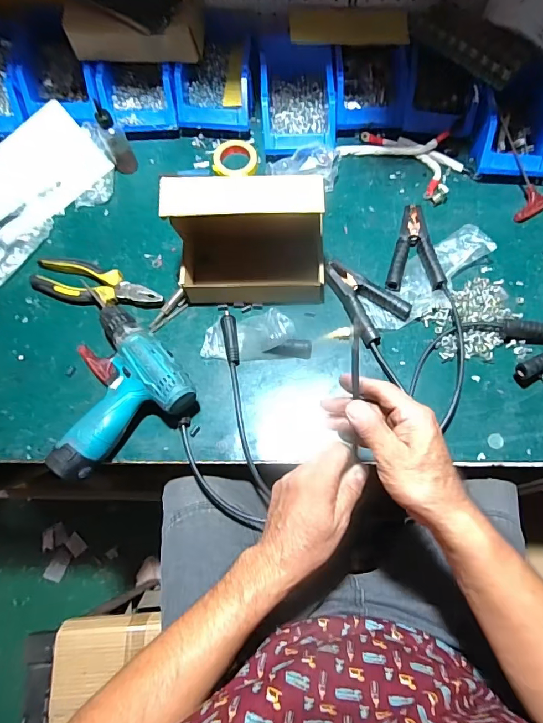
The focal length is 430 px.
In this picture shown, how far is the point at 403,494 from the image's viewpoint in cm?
34.4

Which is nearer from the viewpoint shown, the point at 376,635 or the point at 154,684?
the point at 154,684

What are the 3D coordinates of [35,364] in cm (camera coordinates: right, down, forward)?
(-32.9, 0.8, 64.2)

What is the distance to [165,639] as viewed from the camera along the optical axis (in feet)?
1.19

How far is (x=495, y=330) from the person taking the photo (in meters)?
0.60

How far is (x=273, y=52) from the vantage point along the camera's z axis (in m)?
0.76

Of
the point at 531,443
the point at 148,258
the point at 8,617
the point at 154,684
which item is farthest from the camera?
the point at 8,617

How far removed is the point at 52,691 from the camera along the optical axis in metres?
0.59

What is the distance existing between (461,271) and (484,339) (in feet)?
0.38

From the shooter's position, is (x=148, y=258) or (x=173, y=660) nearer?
(x=173, y=660)

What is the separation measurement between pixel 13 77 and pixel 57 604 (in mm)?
1194

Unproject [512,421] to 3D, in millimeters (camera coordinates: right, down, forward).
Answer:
(331, 83, 557)

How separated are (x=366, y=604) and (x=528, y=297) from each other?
0.49 metres

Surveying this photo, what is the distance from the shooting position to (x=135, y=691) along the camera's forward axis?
1.096 ft

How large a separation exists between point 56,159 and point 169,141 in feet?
0.59

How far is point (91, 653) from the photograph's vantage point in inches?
24.82

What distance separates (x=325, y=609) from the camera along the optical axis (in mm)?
475

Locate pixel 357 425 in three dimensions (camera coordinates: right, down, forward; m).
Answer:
(0.078, 0.059, 0.379)

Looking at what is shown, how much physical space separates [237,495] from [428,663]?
1.050 feet

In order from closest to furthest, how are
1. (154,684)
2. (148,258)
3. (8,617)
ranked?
(154,684)
(148,258)
(8,617)

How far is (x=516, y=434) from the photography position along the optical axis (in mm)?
547

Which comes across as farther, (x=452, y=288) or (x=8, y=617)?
(x=8, y=617)

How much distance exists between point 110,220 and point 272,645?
653mm
